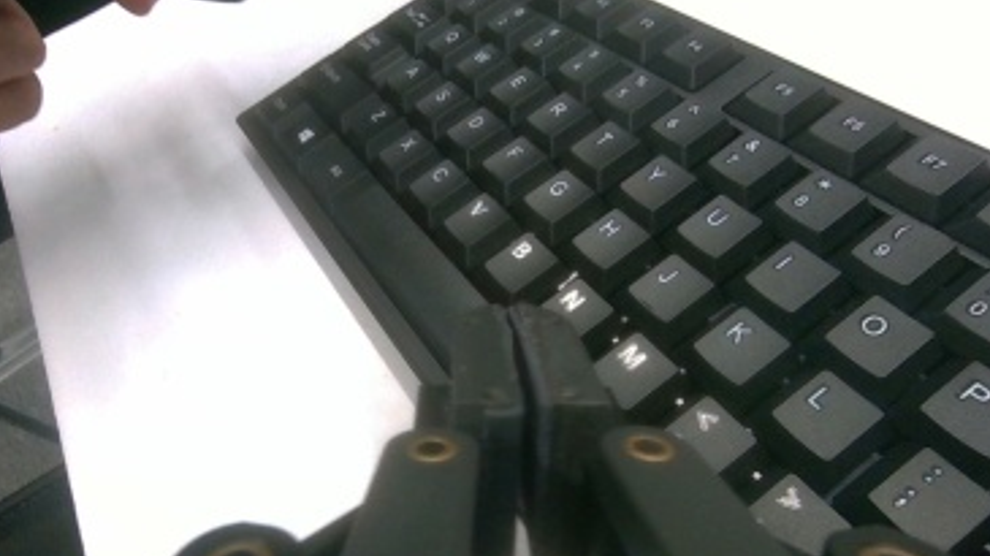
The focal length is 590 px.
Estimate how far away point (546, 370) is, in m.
0.077
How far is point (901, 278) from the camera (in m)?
0.113
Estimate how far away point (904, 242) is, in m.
0.117
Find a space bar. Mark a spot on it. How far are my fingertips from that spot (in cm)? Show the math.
Where the fingertips would meet: pixel (501, 346), depth ≈ 11.2 cm
Space bar: pixel (429, 291), depth ≈ 14.5 cm
Forward = object depth - fingertip depth = 14.5 - 11.2 = 3.3 cm
Right of the fingertips ≈ -1.5 cm
Down from the fingertips ≈ -1.2 cm
Distance = √(forward² + right² + down²) = √(3.3² + (-1.5)² + (-1.2)²) = 3.8 cm
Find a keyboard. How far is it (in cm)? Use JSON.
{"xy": [549, 150], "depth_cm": 16.1}
